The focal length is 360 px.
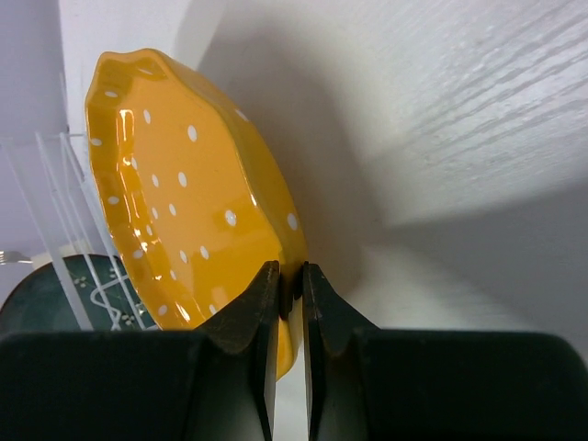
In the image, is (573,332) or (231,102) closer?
(573,332)

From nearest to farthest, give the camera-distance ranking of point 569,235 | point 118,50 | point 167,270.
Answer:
point 569,235, point 167,270, point 118,50

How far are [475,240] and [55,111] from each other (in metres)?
0.871

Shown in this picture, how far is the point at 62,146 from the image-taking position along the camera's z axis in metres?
0.833

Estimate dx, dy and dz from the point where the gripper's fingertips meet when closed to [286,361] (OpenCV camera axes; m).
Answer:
(-0.002, 0.039, 0.002)

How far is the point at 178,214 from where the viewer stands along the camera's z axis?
219mm

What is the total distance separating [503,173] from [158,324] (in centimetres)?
23.5

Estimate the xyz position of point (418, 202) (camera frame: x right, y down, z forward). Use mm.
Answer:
(46, -6, 130)

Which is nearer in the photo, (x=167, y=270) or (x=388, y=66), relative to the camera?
(x=388, y=66)

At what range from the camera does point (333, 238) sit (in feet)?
0.580

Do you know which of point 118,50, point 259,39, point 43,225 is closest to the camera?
point 259,39

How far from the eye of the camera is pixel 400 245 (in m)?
0.145

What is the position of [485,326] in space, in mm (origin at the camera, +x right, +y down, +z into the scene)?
(68, 38, 125)

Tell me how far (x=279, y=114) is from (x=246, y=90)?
2.9 centimetres

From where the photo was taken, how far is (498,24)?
0.302 feet

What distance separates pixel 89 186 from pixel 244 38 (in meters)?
0.742

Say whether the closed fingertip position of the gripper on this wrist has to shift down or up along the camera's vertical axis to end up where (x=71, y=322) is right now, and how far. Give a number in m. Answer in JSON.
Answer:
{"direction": "down", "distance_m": 0.139}

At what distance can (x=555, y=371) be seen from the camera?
31 mm

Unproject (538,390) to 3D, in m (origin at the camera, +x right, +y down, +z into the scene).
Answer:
(0.021, 0.014, 0.030)

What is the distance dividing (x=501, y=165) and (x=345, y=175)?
64 millimetres

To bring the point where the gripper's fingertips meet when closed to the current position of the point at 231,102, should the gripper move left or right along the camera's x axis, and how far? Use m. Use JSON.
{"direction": "left", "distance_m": 0.024}

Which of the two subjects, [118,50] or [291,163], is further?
[118,50]

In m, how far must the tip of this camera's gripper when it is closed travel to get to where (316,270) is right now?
0.022

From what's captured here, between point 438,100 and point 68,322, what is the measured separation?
2.047 ft

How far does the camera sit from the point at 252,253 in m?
0.173

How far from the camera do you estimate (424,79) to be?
0.370 feet

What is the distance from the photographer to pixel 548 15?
0.084 metres
